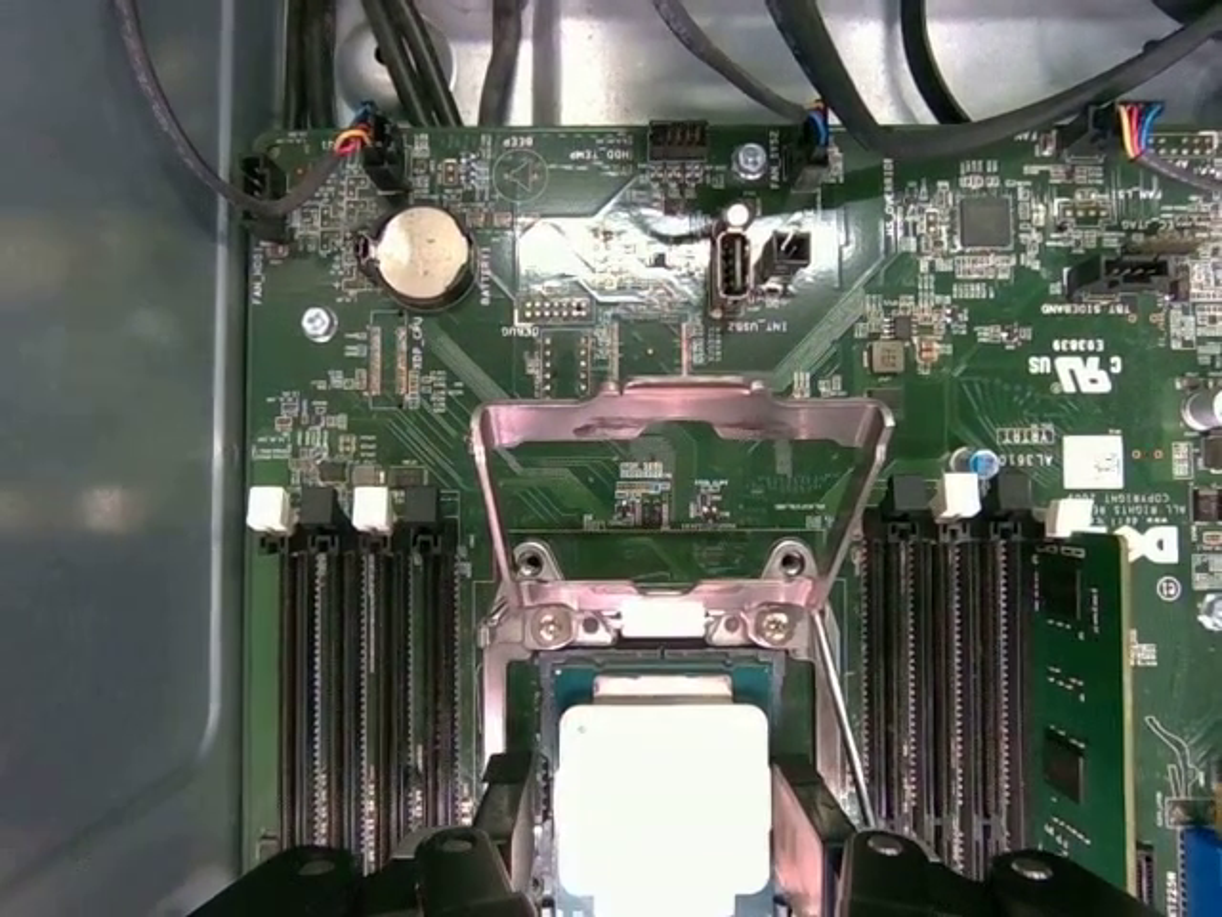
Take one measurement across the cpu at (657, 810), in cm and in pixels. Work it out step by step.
Physical span: about 4.3 cm
Opposite edges: (554, 810), (770, 810)
Span in the image = 770 - 554 = 216 px
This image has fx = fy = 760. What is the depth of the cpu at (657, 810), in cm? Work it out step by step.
Distance from the camera = focal length * physical span / span in the image = 760 * 4.3 / 216 = 15.1 cm
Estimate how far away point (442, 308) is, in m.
0.165
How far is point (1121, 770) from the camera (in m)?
0.130
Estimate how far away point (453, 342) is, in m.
0.165
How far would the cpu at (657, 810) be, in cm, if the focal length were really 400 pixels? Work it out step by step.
Distance from the camera = focal length * physical span / span in the image = 400 * 4.3 / 216 = 8.0 cm
